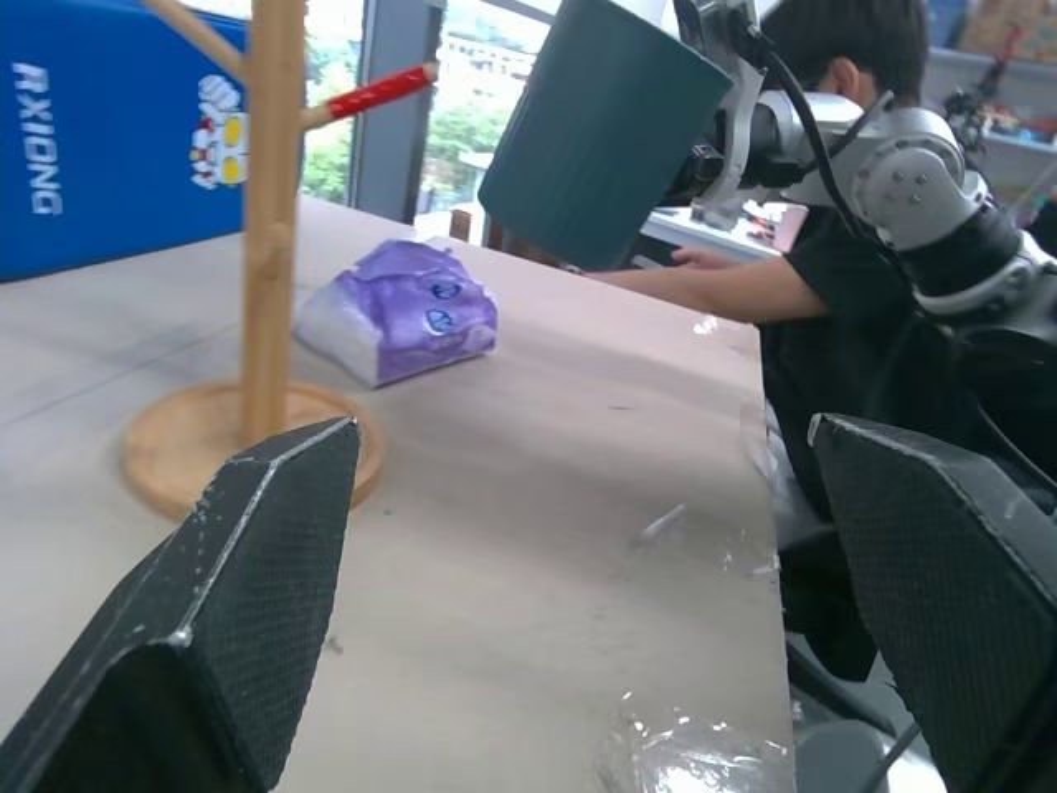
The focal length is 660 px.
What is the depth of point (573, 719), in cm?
23.3
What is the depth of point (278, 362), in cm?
29.3
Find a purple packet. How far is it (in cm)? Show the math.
Location: (398, 308)
Edge pixels: (356, 263), (432, 369)
Apparent size = √((432 - 356)² + (369 - 263)²) = 130 px
Real size ≈ 8.5 cm
Depth = focal length × real size / apparent size = 660 × 8.5 / 130 = 43.2 cm
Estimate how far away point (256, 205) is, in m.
0.253
